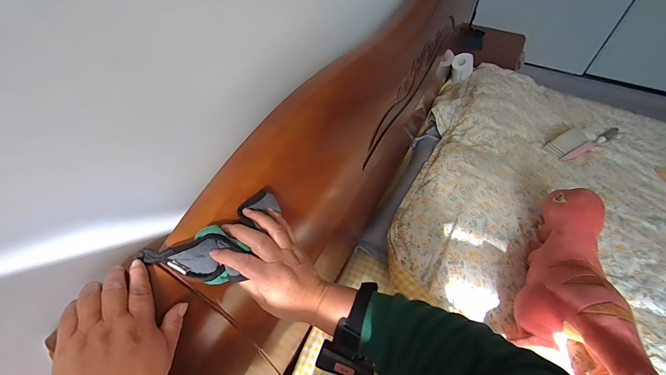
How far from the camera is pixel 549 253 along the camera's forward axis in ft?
2.55

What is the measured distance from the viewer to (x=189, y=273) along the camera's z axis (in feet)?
1.12

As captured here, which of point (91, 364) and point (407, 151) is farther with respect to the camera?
point (407, 151)

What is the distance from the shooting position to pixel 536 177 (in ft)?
3.45

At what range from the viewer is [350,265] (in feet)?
2.98

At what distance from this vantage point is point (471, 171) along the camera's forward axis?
0.98 meters

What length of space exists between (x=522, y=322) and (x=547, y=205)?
34.8 centimetres

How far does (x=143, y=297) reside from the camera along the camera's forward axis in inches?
12.18

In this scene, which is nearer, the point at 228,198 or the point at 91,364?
the point at 91,364

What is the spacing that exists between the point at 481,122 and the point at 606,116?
57.1 centimetres

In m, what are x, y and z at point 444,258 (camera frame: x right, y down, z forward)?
(0.307, 0.194, 0.848)

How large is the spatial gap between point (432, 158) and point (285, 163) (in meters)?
0.70

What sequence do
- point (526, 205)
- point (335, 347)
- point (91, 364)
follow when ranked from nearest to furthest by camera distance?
point (91, 364) < point (335, 347) < point (526, 205)

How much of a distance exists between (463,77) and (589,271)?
94.6 cm

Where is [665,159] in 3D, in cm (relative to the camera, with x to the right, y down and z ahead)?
(123.2, -10.3, 114.6)

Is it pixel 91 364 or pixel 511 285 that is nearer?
pixel 91 364

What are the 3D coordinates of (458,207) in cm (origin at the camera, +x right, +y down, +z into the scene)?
(37.6, 5.9, 92.8)

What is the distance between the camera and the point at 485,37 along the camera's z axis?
64.36 inches

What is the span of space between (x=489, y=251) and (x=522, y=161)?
1.343 ft

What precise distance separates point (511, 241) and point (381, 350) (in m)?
0.76

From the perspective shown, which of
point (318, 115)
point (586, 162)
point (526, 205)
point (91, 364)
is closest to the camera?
point (91, 364)

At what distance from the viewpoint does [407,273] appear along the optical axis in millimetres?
801

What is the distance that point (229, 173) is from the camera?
0.41 metres
